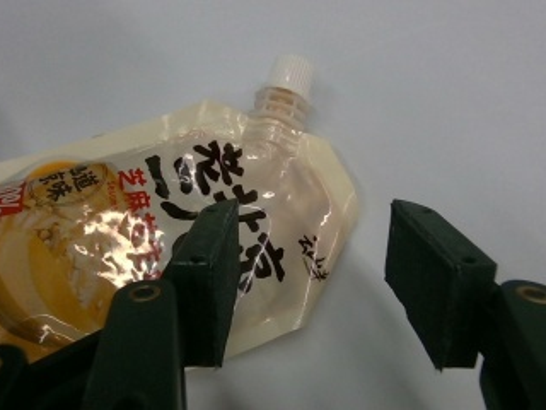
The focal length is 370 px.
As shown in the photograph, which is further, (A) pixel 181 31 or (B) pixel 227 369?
(A) pixel 181 31

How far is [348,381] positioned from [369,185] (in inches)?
2.75

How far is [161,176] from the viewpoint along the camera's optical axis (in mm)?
133

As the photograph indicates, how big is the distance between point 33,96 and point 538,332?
19.3 centimetres

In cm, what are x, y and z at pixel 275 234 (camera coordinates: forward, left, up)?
(12.7, -0.1, -1.0)

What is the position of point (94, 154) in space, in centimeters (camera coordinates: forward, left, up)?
(13.8, 6.6, 1.9)

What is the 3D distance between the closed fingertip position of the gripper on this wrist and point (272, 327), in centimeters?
3.3

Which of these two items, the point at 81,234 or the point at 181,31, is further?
the point at 181,31

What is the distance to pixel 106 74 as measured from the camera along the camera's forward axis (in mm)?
169

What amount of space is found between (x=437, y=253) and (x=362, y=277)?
5.7 cm

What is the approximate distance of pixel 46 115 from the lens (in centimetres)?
15.8

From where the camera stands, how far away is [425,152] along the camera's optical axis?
0.487 ft

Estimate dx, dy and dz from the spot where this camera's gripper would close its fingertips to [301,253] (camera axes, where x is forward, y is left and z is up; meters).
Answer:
(0.010, 0.002, -0.010)

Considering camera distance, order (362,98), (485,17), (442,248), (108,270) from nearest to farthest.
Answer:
1. (442,248)
2. (108,270)
3. (362,98)
4. (485,17)

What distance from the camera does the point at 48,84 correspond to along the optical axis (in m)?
0.17

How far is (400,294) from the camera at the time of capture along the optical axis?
8.7cm

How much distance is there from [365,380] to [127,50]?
0.17m

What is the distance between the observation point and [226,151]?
139mm

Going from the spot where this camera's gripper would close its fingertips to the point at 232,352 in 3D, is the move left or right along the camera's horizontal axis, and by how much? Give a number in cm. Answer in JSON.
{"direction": "left", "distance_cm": 2.4}

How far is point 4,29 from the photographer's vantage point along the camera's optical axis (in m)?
0.18

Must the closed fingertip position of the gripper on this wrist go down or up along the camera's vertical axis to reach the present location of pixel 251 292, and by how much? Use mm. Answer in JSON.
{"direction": "down", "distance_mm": 22}

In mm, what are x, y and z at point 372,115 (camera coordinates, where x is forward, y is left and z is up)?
(157, -43, 38)

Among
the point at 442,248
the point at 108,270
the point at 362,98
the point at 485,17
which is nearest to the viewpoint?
the point at 442,248

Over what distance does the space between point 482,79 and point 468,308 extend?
5.45 inches

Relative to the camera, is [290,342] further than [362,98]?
No

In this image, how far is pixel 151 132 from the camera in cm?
14.5

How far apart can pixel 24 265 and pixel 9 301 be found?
0.034 feet
